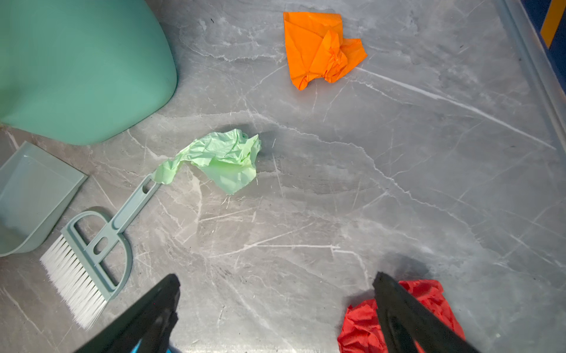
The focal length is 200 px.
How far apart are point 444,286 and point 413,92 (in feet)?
0.620

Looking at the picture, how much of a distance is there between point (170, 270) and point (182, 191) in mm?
83

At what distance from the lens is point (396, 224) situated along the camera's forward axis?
197 millimetres

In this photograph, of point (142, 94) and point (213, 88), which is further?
point (213, 88)

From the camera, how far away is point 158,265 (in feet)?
0.732

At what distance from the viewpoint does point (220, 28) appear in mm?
296

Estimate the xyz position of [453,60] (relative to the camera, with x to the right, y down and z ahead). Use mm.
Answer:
(206, -119, 229)

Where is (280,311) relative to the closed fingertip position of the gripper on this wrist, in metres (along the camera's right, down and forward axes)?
(0.006, 0.079, 0.099)

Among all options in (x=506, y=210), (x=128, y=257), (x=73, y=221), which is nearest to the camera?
(x=506, y=210)

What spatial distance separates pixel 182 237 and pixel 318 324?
0.541 feet

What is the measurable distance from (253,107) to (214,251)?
0.167 m

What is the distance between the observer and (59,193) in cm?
26.7

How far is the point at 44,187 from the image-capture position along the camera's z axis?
273 millimetres

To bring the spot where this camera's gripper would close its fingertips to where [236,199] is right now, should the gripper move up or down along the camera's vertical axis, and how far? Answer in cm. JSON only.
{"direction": "up", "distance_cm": 2.0}

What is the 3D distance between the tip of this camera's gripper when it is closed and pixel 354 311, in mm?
127

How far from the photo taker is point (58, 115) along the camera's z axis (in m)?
0.208

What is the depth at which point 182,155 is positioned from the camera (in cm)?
21.0

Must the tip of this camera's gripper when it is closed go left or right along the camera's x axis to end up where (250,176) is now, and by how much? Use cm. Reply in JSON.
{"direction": "left", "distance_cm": 2.4}

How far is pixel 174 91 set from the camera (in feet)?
0.910

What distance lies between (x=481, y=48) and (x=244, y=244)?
34.0 cm

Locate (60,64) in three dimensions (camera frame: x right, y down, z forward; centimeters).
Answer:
(-18.6, -8.6, 17.1)

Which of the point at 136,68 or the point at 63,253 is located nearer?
the point at 136,68

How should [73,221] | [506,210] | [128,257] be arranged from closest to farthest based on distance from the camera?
[506,210] → [128,257] → [73,221]

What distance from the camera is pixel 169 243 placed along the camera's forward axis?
0.228 meters

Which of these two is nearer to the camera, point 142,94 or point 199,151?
point 199,151

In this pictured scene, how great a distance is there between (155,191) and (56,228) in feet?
0.468

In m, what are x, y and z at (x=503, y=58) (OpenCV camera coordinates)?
(0.253, -0.117, 0.221)
